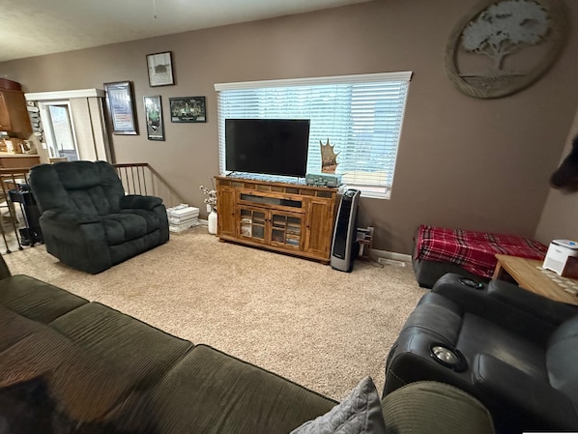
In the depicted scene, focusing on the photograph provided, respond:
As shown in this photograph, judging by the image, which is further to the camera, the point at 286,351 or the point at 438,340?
the point at 286,351

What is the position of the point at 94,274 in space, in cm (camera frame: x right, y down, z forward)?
(-186, 54, 235)

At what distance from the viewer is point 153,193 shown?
4216 mm

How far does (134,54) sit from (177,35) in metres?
0.83

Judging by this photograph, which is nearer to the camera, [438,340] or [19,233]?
[438,340]

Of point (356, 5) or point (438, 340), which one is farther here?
point (356, 5)

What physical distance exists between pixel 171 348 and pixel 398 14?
322 cm

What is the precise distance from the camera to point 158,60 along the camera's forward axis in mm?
3519

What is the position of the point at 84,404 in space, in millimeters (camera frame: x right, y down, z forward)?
(-508, 466, 608)

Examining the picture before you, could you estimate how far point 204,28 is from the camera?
125 inches

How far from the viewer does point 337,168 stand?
3016 millimetres

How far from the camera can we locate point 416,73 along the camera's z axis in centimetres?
249

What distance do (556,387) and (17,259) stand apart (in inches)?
164

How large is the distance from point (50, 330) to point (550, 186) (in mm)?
3591

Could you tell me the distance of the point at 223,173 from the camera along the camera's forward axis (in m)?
3.57

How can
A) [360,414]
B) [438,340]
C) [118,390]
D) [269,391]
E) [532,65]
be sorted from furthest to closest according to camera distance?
[532,65]
[438,340]
[269,391]
[118,390]
[360,414]

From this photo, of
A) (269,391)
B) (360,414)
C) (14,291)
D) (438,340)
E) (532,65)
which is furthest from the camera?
(532,65)

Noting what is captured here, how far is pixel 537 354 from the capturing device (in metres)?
1.17

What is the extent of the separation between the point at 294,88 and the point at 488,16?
1.83 metres

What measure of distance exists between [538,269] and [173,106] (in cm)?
431

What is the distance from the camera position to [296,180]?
123 inches

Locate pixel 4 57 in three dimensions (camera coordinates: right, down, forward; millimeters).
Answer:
(-5382, -3012, 4660)

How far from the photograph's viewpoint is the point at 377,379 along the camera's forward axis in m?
1.44
